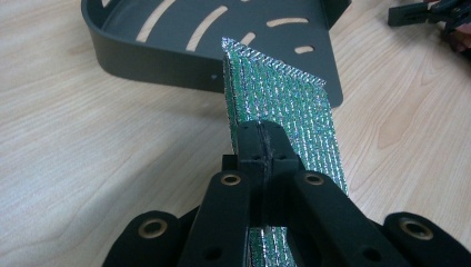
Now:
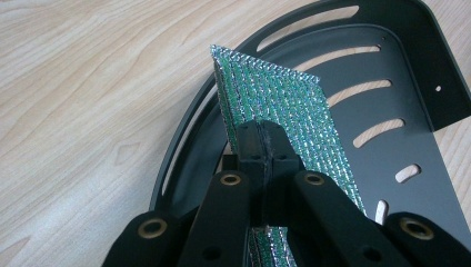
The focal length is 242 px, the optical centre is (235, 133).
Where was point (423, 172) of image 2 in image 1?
[316, 52]
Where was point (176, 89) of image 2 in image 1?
out of view
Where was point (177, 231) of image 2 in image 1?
on the gripper
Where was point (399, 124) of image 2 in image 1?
[304, 21]
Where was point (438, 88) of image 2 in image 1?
out of view
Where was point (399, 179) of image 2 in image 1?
[297, 52]
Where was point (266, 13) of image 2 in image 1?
out of view
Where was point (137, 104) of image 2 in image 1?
out of view
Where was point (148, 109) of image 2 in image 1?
out of view
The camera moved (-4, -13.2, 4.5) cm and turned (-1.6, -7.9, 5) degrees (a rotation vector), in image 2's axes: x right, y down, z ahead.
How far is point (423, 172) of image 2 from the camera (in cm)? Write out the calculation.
In image 1: (316, 52)
Lens distortion: small
Without the rotation = (316, 52) rotated by (1.6, 7.9, -5) degrees = (348, 31)
Disparity in y = 31 - 172 = -141 px
Pixels from centre = 31 - 133 = -102 px
Depth = (focal length × move down - pixels from centre × move ahead) / disparity = (242 × (-13.2) - (-102) × 4.5) / (-141) = (-3194.4 - (-459)) / (-141) = -2735.4 / (-141) = 19.4 cm
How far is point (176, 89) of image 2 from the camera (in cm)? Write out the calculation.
In image 1: out of view, so can't triangulate
Estimated depth ≈ 19.6 cm
